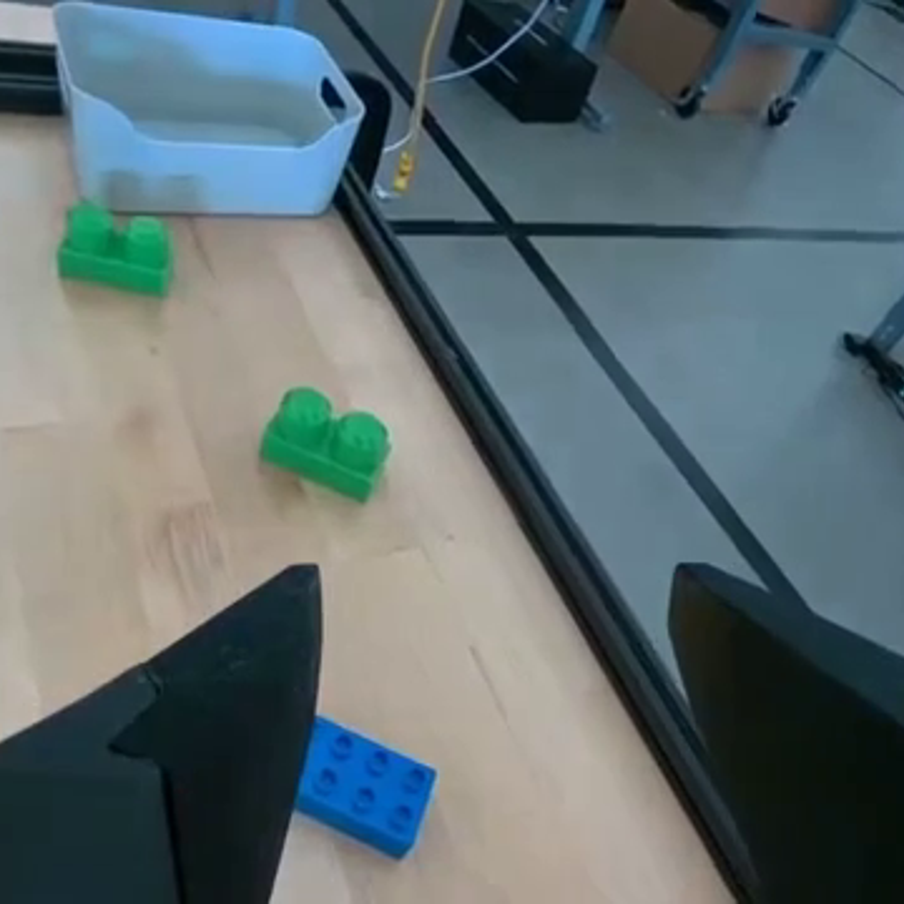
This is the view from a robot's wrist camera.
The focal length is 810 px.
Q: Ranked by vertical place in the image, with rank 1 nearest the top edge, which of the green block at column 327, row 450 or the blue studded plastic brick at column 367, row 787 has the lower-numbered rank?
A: the green block
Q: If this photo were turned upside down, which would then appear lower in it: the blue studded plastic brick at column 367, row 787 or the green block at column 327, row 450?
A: the green block
